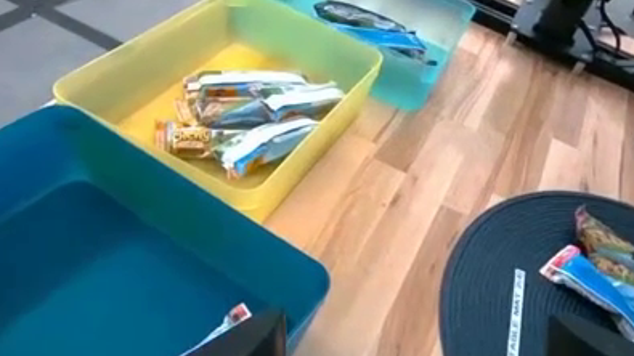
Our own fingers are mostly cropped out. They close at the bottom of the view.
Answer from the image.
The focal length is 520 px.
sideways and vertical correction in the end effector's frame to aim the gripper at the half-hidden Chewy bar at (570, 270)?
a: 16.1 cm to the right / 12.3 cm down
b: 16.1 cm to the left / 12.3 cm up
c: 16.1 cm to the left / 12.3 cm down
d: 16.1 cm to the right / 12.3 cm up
a: 16.1 cm to the right / 12.3 cm down
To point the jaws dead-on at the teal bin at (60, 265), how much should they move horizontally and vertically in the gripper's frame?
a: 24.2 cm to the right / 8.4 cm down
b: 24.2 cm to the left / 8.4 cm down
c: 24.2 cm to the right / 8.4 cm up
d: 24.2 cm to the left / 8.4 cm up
b: 24.2 cm to the left / 8.4 cm down
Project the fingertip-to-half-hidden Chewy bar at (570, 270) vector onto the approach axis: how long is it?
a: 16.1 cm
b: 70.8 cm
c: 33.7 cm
c: 33.7 cm
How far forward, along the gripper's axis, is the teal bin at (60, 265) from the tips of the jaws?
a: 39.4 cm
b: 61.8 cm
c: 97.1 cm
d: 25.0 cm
d: 25.0 cm
